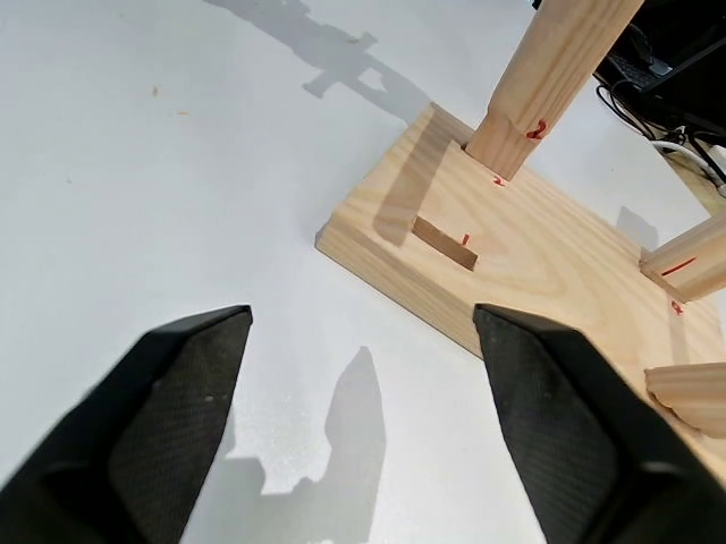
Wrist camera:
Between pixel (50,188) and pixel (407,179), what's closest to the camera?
pixel (50,188)
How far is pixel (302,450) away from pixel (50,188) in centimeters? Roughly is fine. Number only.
14
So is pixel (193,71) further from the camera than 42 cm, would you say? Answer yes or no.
No.
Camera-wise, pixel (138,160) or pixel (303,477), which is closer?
pixel (303,477)
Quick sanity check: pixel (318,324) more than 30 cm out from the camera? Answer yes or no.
No.
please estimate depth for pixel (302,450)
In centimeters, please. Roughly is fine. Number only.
13
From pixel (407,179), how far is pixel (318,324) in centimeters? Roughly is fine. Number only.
9
